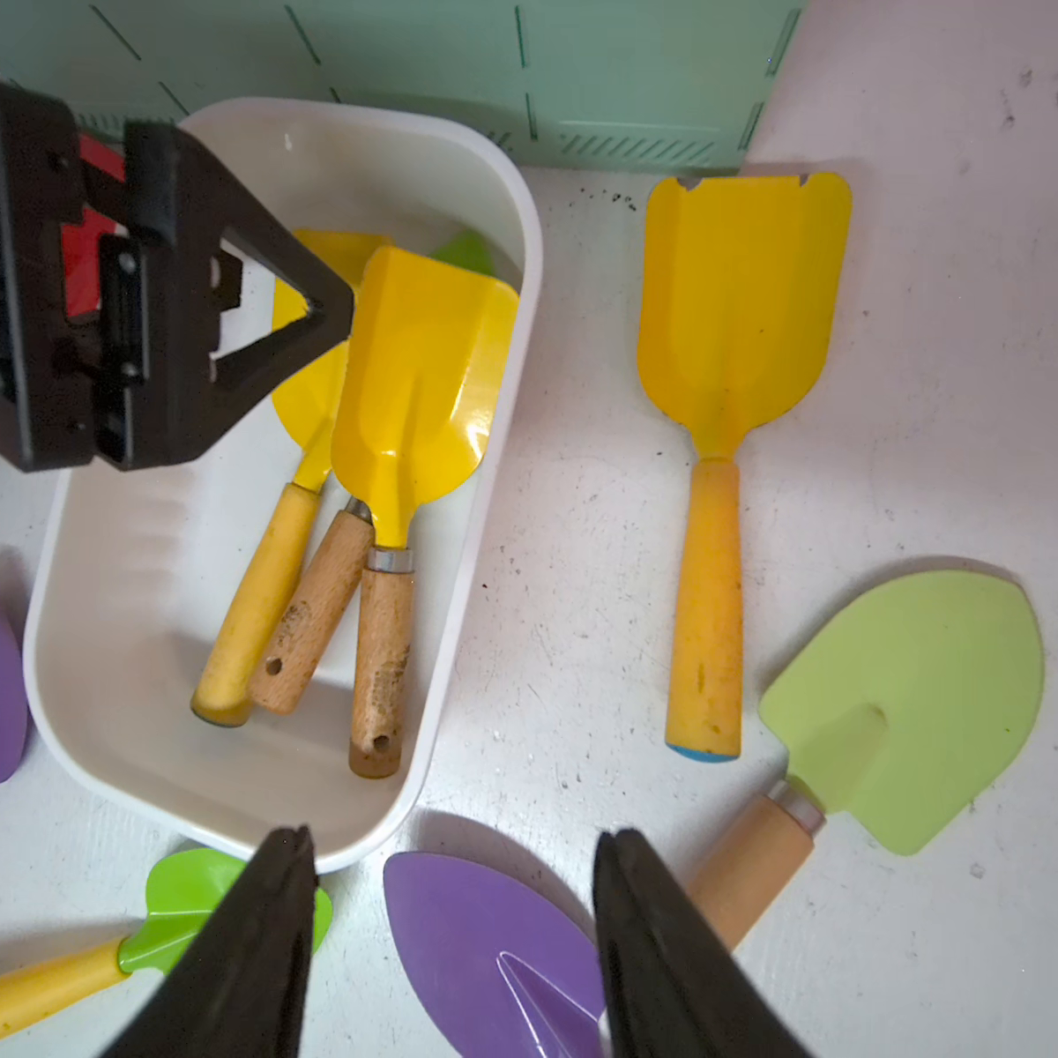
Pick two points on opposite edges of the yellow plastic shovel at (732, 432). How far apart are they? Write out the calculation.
Real size ≈ 20.8 cm
Opposite edges: (709, 760), (751, 177)
Apparent size = √((751 − 709)² + (760 − 177)²) = 585 px
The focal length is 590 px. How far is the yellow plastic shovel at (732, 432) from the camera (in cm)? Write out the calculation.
Distance = focal length × real size / apparent size = 590 × 20.8 / 585 = 21.0 cm
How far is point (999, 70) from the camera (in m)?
0.23
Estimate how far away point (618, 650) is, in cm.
24.7
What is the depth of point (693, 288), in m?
0.24
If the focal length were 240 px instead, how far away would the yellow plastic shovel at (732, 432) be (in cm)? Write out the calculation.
Distance = focal length × real size / apparent size = 240 × 20.8 / 585 = 8.5 cm
